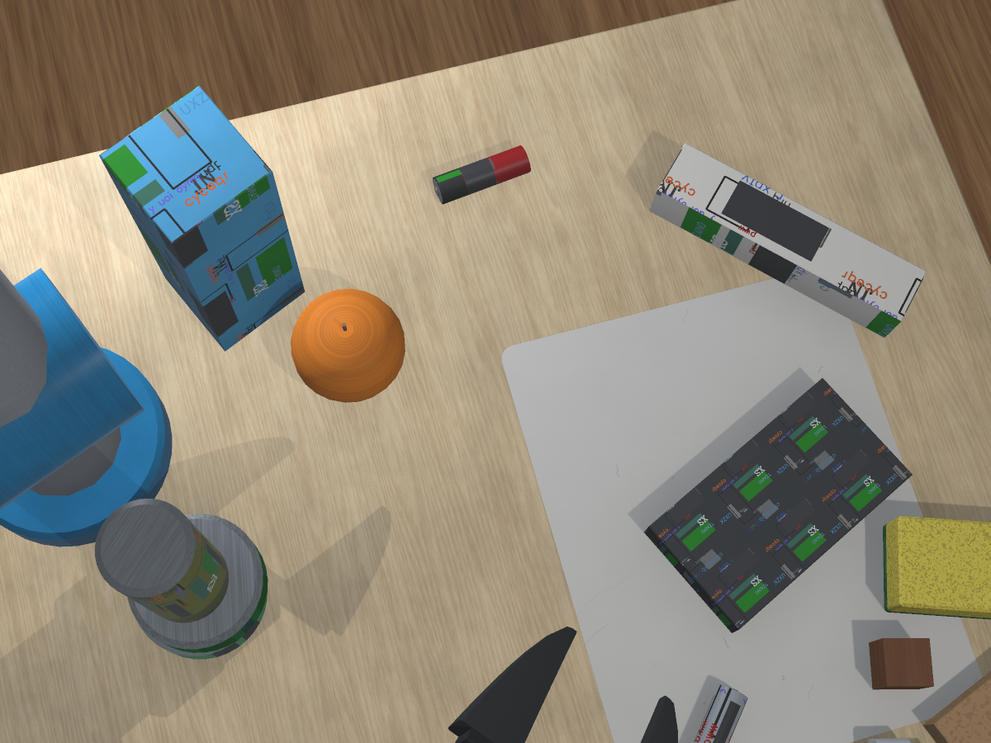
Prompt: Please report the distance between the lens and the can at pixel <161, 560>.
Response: It's about 73.1 centimetres away.

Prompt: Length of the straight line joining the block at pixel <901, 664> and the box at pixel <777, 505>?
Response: It's about 12.9 centimetres.

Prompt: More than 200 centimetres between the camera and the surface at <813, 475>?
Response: no

